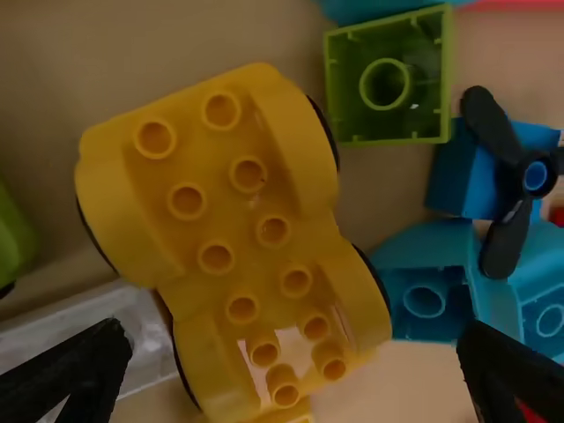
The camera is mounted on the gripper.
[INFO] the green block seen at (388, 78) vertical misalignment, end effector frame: up by 0.065 metres
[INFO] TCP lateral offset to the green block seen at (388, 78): right by 0.027 metres
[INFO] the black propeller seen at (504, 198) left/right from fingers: right by 0.069 metres
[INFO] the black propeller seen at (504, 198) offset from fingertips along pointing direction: 0.031 metres
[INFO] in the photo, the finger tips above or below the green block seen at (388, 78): below
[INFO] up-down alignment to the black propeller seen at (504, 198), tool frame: up by 0.029 metres
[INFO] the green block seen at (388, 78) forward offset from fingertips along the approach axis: 0.033 metres
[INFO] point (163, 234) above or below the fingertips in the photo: above
